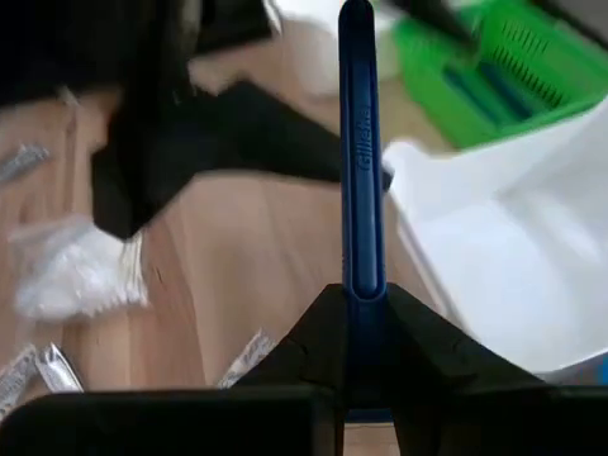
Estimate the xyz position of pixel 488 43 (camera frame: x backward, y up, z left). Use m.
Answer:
(-0.372, 0.173, -0.173)

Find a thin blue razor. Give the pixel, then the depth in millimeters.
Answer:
(356, 151), 101 millimeters

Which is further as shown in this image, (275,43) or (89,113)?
(275,43)

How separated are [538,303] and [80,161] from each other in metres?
0.386

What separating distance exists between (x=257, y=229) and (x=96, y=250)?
0.354ft

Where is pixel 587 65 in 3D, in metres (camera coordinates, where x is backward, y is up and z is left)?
(-0.286, 0.120, -0.208)

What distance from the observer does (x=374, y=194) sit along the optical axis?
0.319 feet

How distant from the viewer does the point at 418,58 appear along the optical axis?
0.319 meters

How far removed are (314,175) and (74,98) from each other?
0.405 m

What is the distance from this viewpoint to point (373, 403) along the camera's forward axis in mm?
84

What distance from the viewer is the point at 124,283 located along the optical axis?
274 mm

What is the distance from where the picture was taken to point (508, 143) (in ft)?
0.813

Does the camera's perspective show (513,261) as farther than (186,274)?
No

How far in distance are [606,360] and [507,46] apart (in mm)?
297

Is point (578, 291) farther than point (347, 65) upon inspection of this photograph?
Yes

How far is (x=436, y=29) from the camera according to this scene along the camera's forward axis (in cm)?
10.2

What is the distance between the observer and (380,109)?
36.4cm

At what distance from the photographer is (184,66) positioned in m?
0.136
